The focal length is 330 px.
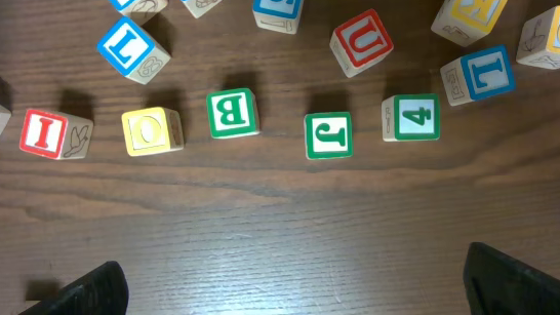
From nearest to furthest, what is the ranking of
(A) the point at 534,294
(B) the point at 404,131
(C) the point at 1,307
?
1. (A) the point at 534,294
2. (B) the point at 404,131
3. (C) the point at 1,307

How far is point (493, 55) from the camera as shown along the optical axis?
0.213m

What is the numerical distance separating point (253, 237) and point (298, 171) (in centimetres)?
6.1

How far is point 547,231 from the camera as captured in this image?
0.803ft

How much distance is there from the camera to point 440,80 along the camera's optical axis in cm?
24.5

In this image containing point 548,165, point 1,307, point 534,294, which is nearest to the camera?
point 534,294

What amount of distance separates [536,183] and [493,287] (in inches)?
8.53

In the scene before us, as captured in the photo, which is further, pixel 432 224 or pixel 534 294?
pixel 432 224

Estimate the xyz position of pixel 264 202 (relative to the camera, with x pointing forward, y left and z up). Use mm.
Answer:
(253, 12, -34)

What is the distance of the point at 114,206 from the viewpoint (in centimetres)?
25.8

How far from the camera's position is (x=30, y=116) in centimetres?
22.8

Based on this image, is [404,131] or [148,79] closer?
[404,131]

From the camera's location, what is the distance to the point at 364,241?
0.251 meters

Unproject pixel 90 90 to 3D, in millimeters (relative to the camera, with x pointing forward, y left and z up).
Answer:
(256, 145, 51)

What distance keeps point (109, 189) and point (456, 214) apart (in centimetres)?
26.7

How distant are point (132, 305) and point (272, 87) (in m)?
0.202

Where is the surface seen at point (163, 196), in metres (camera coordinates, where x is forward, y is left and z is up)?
(0.256, 0.089, -0.030)

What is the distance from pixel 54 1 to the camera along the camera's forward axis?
0.255 metres

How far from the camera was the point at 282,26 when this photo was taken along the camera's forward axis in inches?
9.28

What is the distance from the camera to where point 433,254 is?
249 millimetres

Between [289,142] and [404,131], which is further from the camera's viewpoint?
[289,142]

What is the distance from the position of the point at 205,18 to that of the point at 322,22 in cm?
8.7

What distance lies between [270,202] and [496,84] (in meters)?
0.174
